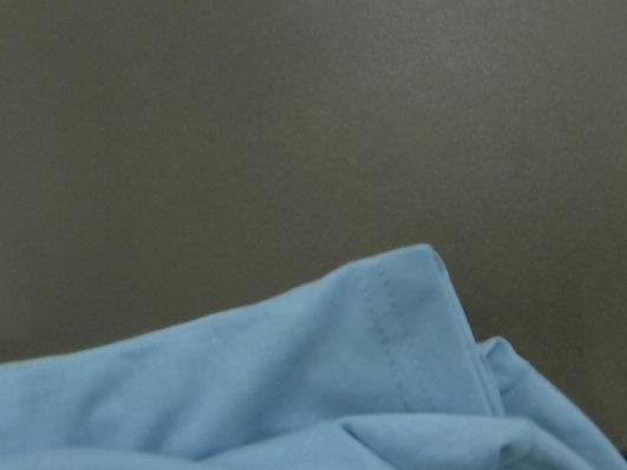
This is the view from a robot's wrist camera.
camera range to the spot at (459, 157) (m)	0.17
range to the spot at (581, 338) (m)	0.16
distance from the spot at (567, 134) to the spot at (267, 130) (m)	0.09
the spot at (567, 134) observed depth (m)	0.17
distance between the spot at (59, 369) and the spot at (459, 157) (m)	0.14
